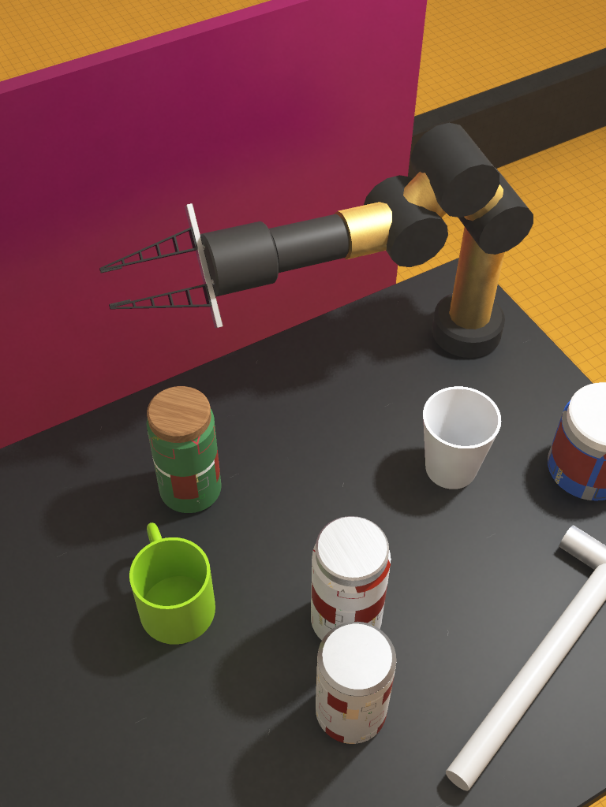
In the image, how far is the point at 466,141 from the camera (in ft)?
3.217

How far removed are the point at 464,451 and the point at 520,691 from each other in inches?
9.30

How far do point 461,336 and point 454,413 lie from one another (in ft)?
0.437

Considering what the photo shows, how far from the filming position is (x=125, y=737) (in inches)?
36.04

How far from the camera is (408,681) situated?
94.9 cm

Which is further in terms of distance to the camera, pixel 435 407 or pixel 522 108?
pixel 522 108

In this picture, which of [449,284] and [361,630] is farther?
[449,284]

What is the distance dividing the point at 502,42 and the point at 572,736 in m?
2.452

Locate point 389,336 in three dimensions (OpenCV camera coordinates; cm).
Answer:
(10.5, -8.2, 121.8)

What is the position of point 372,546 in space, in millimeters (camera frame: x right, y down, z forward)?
(61, 125, 875)

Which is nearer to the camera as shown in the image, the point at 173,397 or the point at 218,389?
the point at 173,397

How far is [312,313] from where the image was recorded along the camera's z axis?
59.20 inches

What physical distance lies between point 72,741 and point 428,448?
1.472ft

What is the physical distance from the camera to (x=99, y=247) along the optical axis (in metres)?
1.199

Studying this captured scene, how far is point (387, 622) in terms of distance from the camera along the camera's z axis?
38.82 inches

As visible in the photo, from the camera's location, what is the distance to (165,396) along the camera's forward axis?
0.977 m

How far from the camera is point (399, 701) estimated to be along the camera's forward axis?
3.074ft
